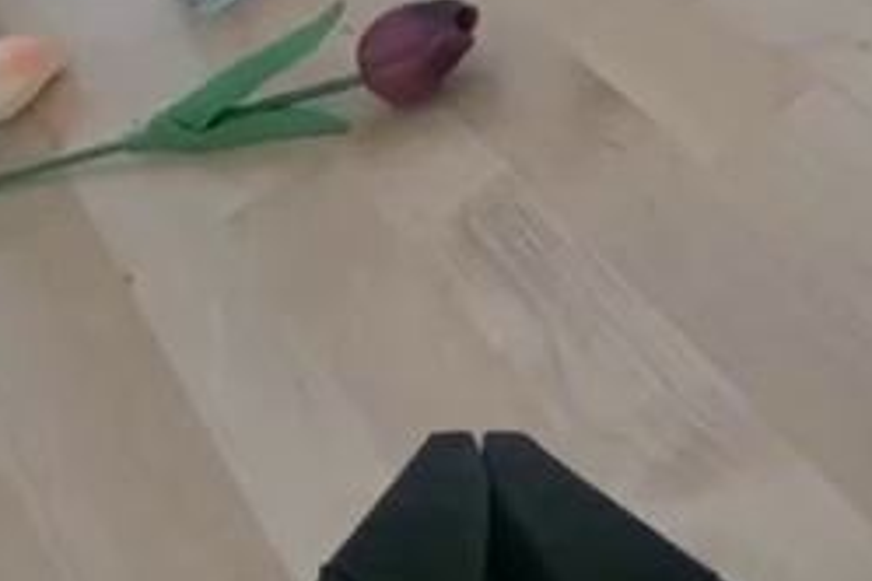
Which half of the picture would contain the leaf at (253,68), right or left, after a flip that keeps the top and bottom edges where they are?
[A] left
[B] right
Answer: [B]
If I add a logo on one half, which half keeps it off the leaf, left or right?
[A] right
[B] left
Answer: [A]
